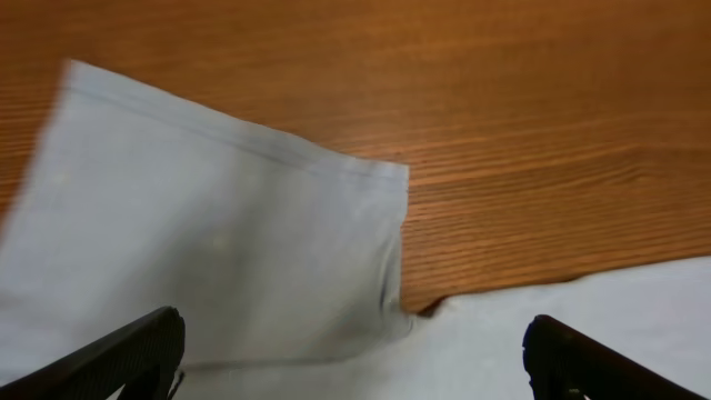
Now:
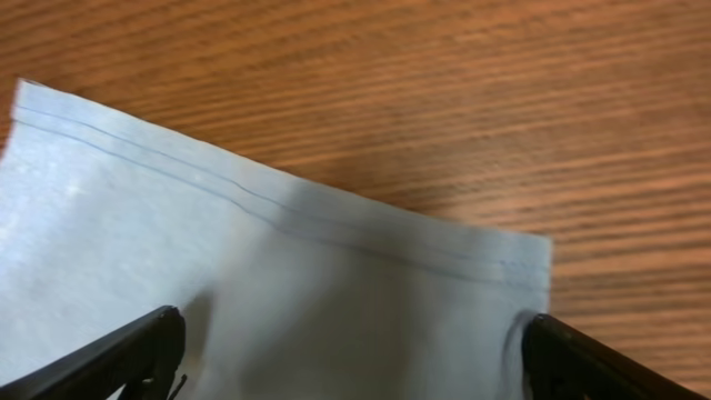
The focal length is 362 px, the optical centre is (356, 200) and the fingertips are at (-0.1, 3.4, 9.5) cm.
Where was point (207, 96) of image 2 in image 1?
[213, 83]
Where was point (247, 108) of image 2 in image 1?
[240, 92]
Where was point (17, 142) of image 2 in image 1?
[71, 105]
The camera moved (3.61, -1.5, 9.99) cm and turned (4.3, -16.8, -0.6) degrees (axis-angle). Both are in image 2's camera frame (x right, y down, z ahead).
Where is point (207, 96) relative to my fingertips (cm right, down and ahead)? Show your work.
In image 1: (213, 83)
Lens distortion: small
With the camera's turn undone = (213, 83) rotated by (-4.3, 16.8, 0.6) degrees = (329, 118)
Disparity in x = 329 - 207 = 122 px
Pixels from centre = 329 - 356 = -27 px
Depth = (focal length * move right - pixels from centre * move ahead) / disparity = (362 * 3.61 - (-27) * 9.99) / 122 = (1306.82 - (-269.73)) / 122 = 1576.55 / 122 = 12.9 cm
Right of the camera = (x - centre x) * depth / focal length = (207 - 356) * 12.9 / 362 = -5.3 cm
Down from the camera = (y - centre y) * depth / focal length = (96 - 200) * 12.9 / 362 = -3.7 cm
Offset = (right, down, depth) - fingertips = (-5.3, -3.7, 12.9) - (-0.1, 3.4, 9.5) = (-5.2, -7.1, 3.4) cm
Is that point where the fingertips would close? no
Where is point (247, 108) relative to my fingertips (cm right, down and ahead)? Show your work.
In image 1: (240, 92)
Lens distortion: small
With the camera's turn undone = (240, 92) rotated by (-4.3, 16.8, 0.6) degrees = (352, 125)
Disparity in x = 352 - 247 = 105 px
Pixels from centre = 352 - 356 = -4 px
Depth = (focal length * move right - pixels from centre * move ahead) / disparity = (362 * 3.61 - (-4) * 9.99) / 105 = (1306.82 - (-39.96)) / 105 = 1346.78 / 105 = 12.8 cm
Right of the camera = (x - centre x) * depth / focal length = (247 - 356) * 12.8 / 362 = -3.9 cm
Down from the camera = (y - centre y) * depth / focal length = (108 - 200) * 12.8 / 362 = -3.3 cm
Offset = (right, down, depth) - fingertips = (-3.9, -3.3, 12.8) - (-0.1, 3.4, 9.5) = (-3.8, -6.7, 3.3) cm
Is that point where the fingertips would close? no
